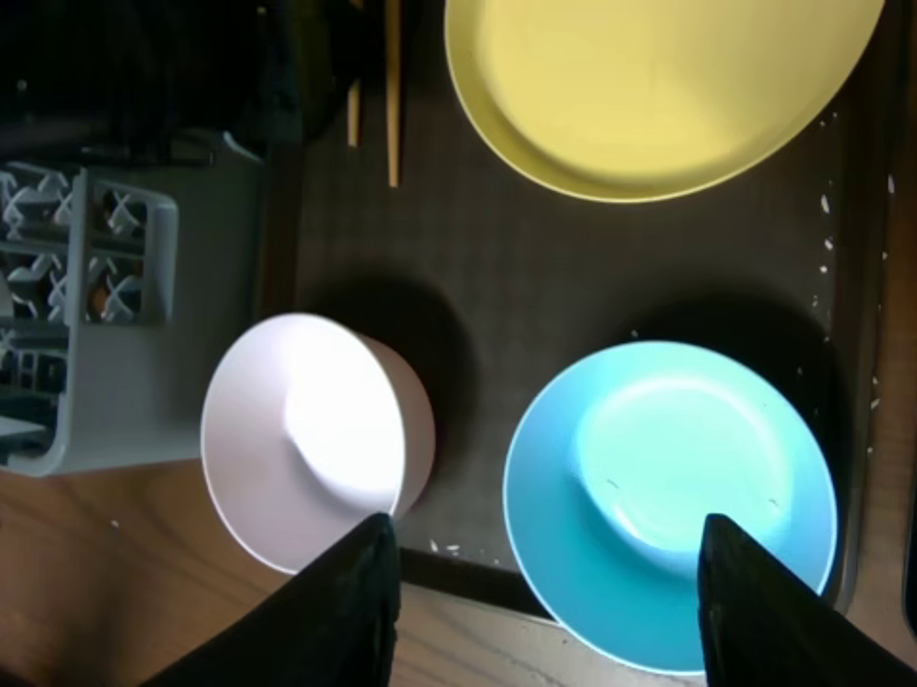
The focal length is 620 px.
Operator: For someone behind the camera facing the same way, is the yellow plate at (x=633, y=96) on their left-hand side?
[A] no
[B] yes
Robot: [A]
Operator: Suppose the light blue bowl at (x=663, y=439) gets bumped rightward in the photo. Does that move it toward the centre?
[A] no
[B] yes
Robot: [A]
Operator: Were the photo reflected across its horizontal midline, where would the light blue bowl at (x=663, y=439) end up, left or right?
[A] right
[B] left
Robot: [A]
